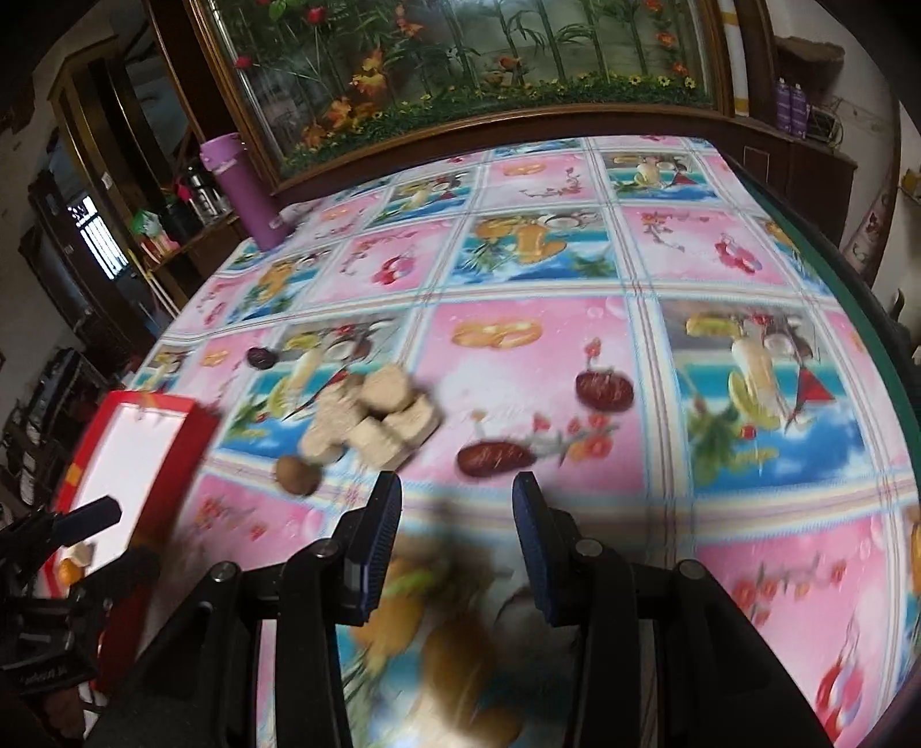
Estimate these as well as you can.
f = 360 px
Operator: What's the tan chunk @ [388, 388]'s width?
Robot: Best guess: 0.9 inches.
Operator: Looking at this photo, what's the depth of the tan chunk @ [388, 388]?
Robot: I'd say 6.5 inches.
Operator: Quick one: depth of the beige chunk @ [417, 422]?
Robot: I'd estimate 6.6 inches.
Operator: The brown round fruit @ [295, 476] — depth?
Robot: Around 6.3 inches.
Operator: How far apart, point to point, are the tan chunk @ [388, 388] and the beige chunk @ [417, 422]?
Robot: Straight line: 0.8 inches.
